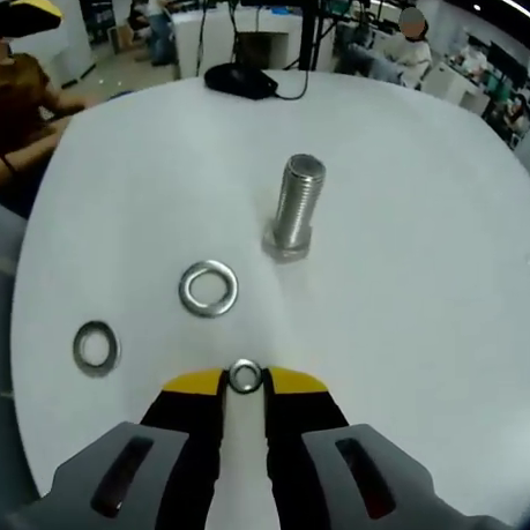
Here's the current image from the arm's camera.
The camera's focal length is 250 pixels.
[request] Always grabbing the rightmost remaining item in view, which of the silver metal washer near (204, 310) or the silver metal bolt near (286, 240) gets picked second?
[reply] The silver metal washer
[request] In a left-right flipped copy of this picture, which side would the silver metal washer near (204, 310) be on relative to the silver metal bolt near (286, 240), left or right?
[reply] Right
